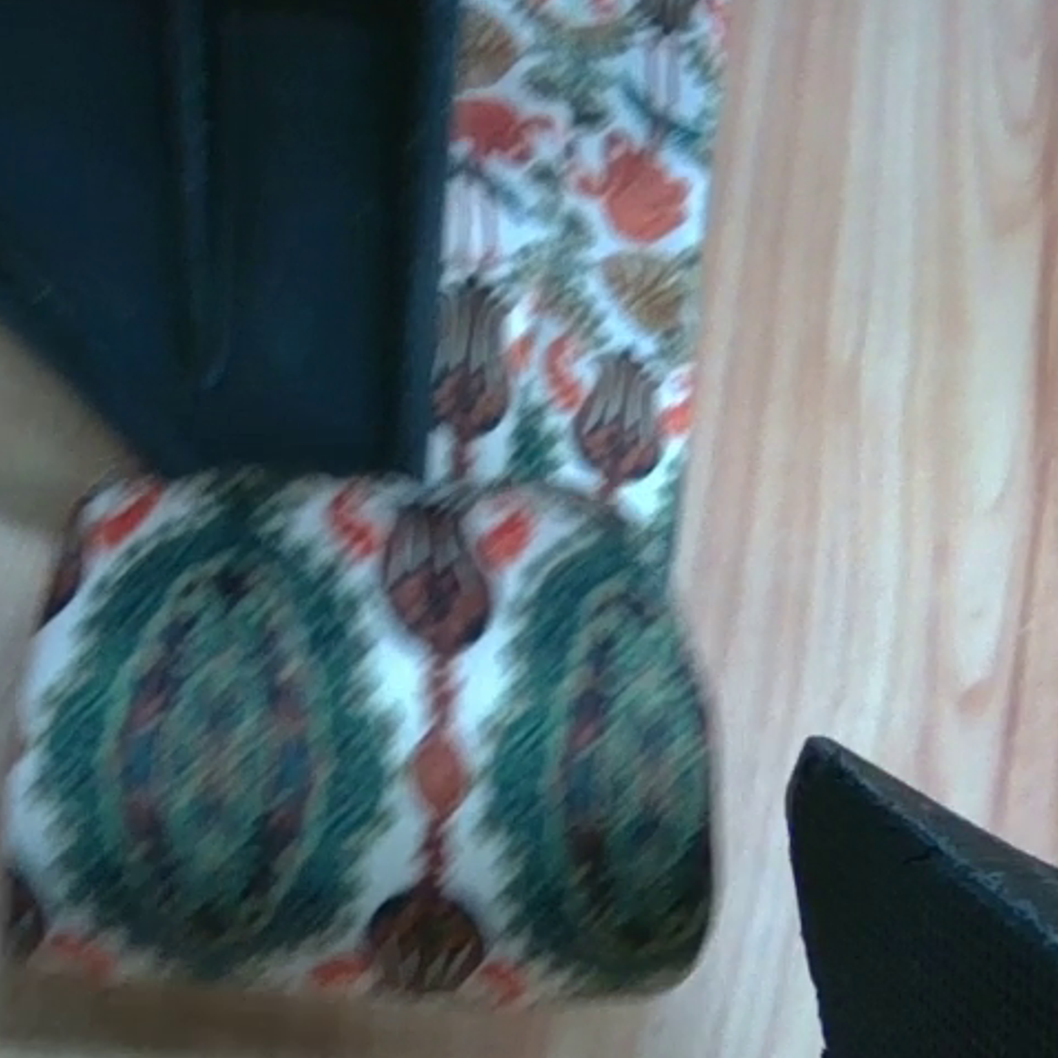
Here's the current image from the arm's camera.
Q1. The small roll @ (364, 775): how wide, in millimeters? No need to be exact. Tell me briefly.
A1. Roughly 57 millimeters.

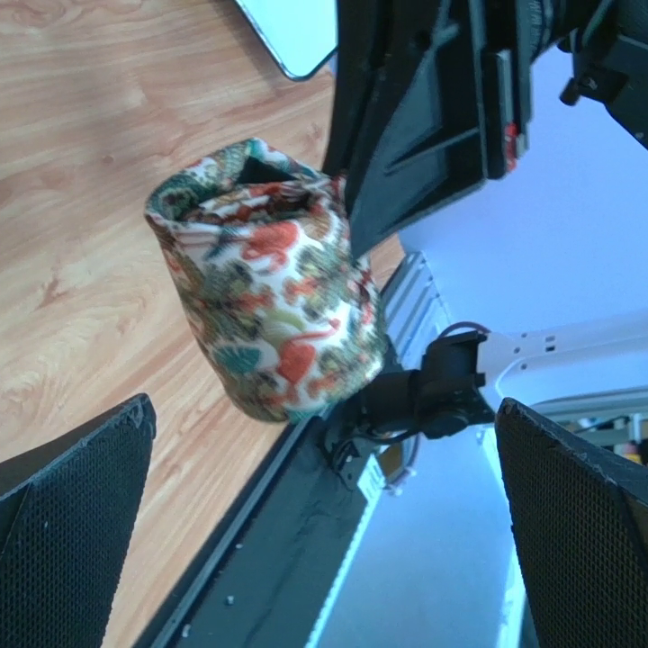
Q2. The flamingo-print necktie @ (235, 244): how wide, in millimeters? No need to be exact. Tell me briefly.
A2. Roughly 55 millimeters.

